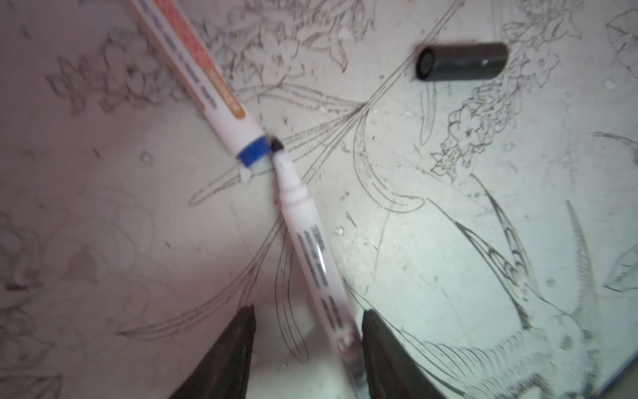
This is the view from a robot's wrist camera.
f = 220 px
Camera's view: is leftward or rightward the way to push the white pen at (300, 211) so it ends up touching the black pen cap at (457, 61)?
Answer: rightward
For a narrow frame that holds only half the photo, right or left, which half should go in so the black pen cap at (457, 61) is included?
Answer: right
